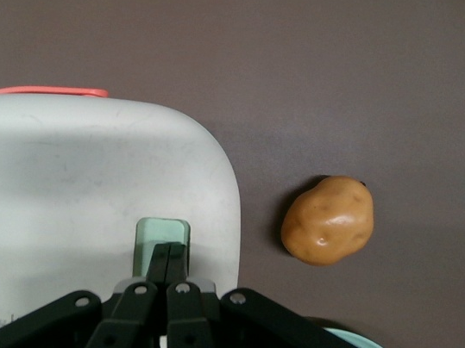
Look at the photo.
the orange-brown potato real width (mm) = 90
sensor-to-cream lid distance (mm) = 159
